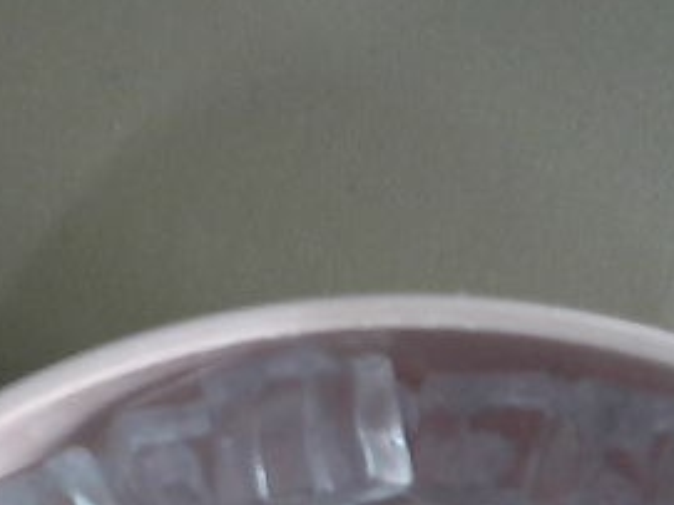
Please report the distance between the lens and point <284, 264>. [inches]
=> Point <284, 264> sits about 9.0 in away.
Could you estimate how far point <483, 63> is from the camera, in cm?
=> Depth: 22.6 cm.
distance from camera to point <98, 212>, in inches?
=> Approximately 8.9 in.
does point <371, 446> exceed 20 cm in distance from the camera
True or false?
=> False
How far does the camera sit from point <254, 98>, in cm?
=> Looks like 22.6 cm.
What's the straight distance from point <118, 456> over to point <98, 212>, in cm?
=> About 6.9 cm.
